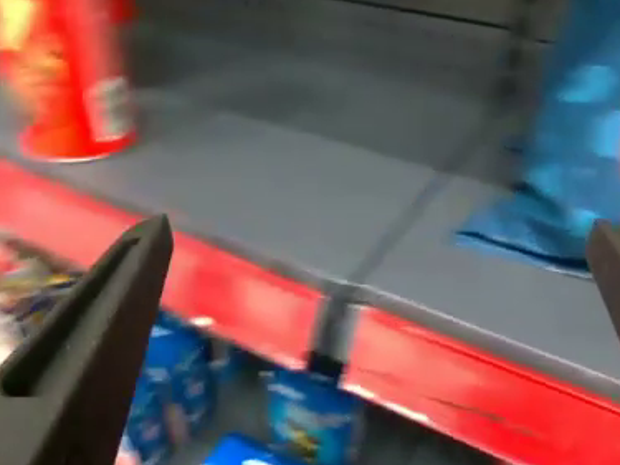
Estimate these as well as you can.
**Please tell me the depth of the spot at pixel (222, 141) as seen from the camera. (Unit: centimeters)**
38.8

**Of the two, the spot at pixel (524, 88) and the spot at pixel (589, 191), which is closest to the camera?**
spot at pixel (589, 191)

**What depth does the camera see the spot at pixel (233, 5) at, in centimeters?**
56.2

**Estimate depth: the spot at pixel (419, 191). (Unit: centimeters)**
33.9

**Depth of the spot at pixel (83, 151) from the viewer, in centimeters?**
35.7

**Distance of the spot at pixel (306, 10) from the lens, in centimeters?**
53.2

